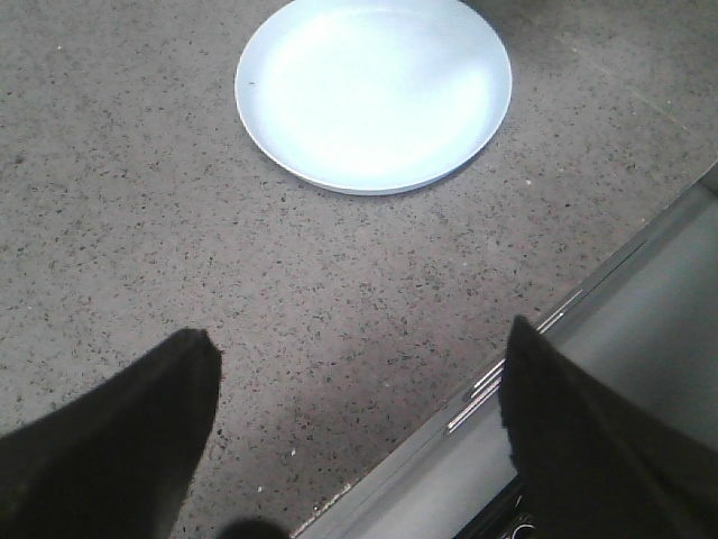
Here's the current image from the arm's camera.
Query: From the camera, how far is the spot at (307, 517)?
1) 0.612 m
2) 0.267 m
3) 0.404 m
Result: 2
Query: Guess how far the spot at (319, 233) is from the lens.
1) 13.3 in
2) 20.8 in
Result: 1
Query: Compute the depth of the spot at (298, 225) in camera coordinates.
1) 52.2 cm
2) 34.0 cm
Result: 2
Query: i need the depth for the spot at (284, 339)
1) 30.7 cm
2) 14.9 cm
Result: 1
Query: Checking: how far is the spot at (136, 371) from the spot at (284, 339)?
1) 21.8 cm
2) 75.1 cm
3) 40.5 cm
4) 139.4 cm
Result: 1
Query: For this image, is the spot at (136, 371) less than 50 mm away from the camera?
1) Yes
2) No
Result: 2
